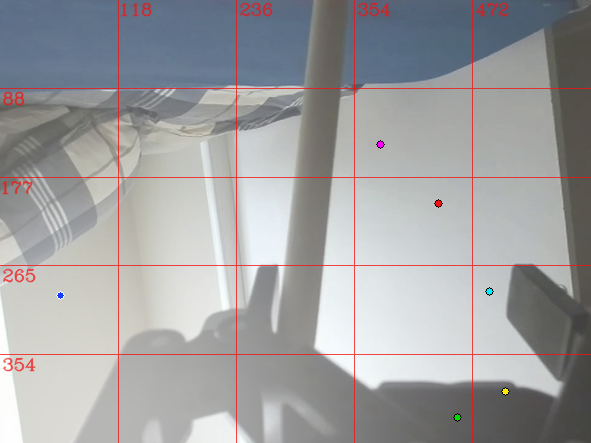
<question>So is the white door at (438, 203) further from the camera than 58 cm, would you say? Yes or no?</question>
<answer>Yes.</answer>
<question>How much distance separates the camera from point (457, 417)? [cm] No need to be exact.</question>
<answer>9</answer>
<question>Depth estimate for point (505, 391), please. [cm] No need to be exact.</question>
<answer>9</answer>
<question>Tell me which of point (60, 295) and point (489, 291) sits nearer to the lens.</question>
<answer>point (489, 291)</answer>
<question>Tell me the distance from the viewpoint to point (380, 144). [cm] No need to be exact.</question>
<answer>108</answer>
